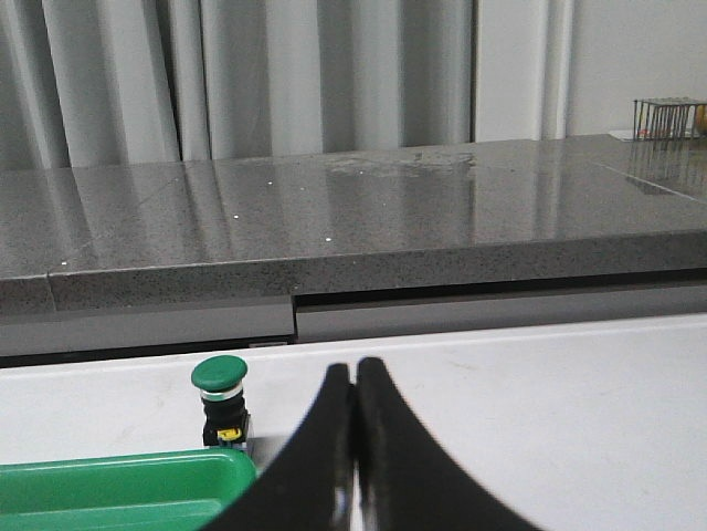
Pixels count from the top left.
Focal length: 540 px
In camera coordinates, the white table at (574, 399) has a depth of 453 millimeters.
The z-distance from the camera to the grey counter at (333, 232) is 596 millimeters.
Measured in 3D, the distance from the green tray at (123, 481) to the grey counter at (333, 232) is 316 millimeters.
